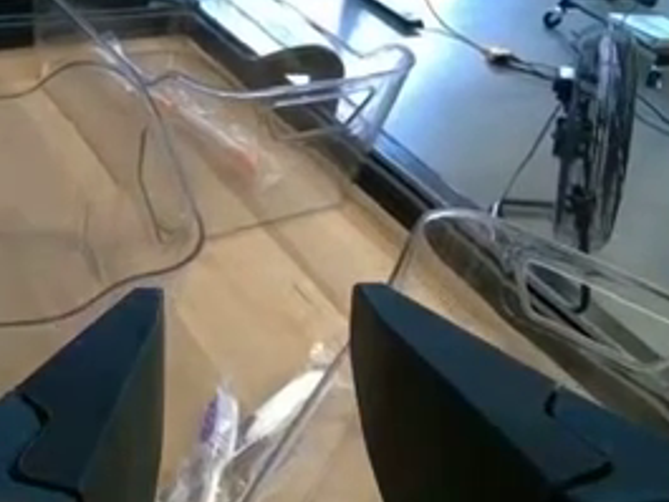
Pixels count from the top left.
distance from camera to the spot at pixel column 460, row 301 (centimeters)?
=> 50.2 centimeters
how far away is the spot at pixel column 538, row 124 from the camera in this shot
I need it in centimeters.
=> 293.5 centimeters
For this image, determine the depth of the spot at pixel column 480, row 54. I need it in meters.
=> 3.317 meters
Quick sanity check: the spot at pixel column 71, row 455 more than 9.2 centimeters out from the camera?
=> no
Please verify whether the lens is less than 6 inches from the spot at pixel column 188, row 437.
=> no
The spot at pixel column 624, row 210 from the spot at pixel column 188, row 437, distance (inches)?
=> 98.2 inches
